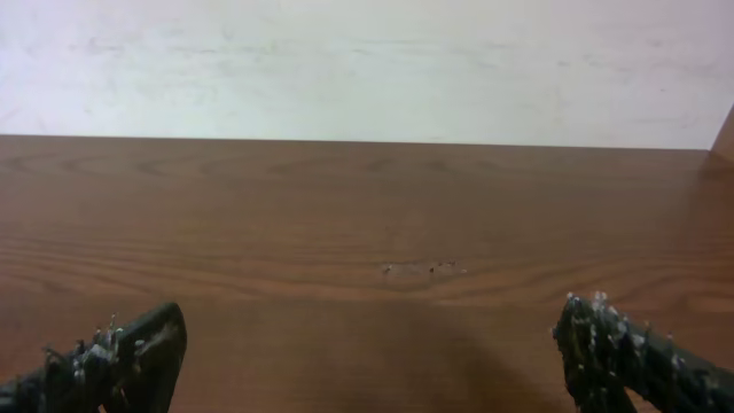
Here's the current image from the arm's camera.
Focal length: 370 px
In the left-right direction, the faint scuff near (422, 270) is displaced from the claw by 0.055 m right.
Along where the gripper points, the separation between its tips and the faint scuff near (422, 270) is 0.227 m.
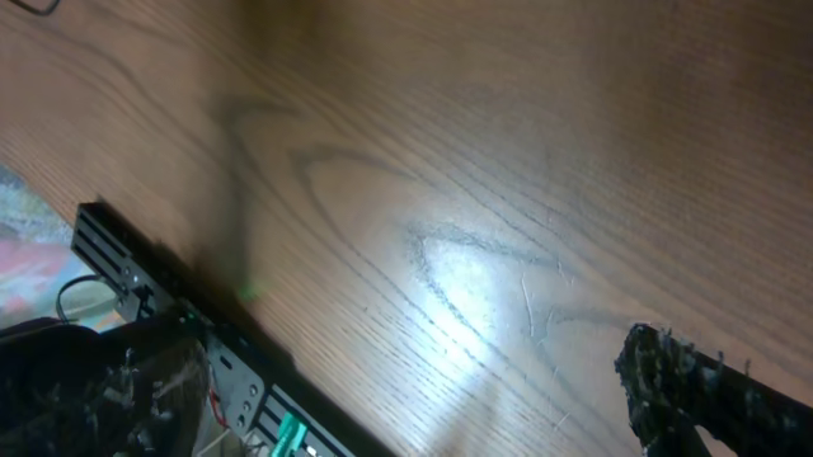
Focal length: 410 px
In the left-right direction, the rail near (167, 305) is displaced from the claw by 0.217 m left.
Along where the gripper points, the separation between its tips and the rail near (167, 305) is 0.238 m.
